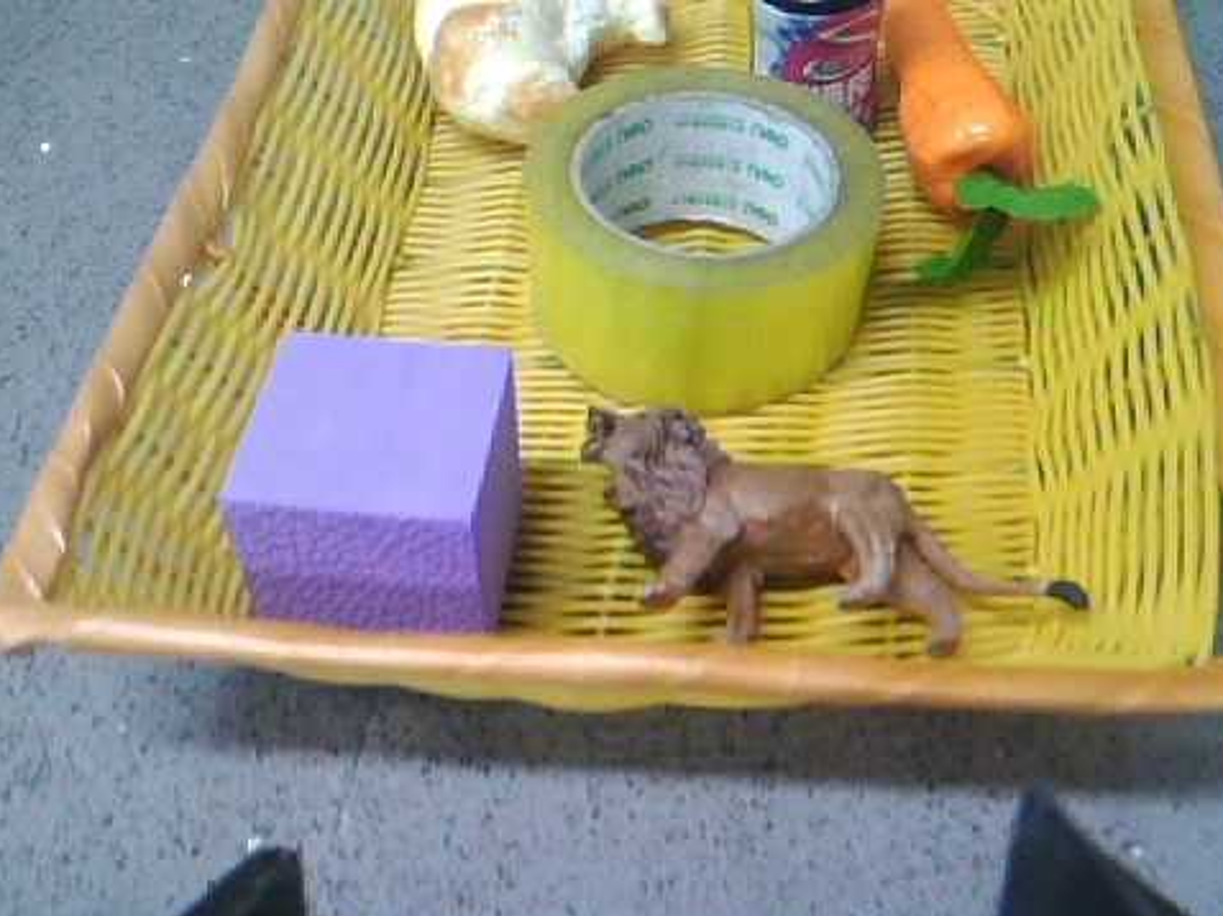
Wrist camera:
Input: Say which is more distant from the camera: the purple sponge block or the yellow basket.
Output: the yellow basket
Input: If I'm looking through this camera, how far away is the yellow-green tape roll?
Output: roughly 363 mm
Input: How wide does the yellow-green tape roll measure?
Output: roughly 101 mm
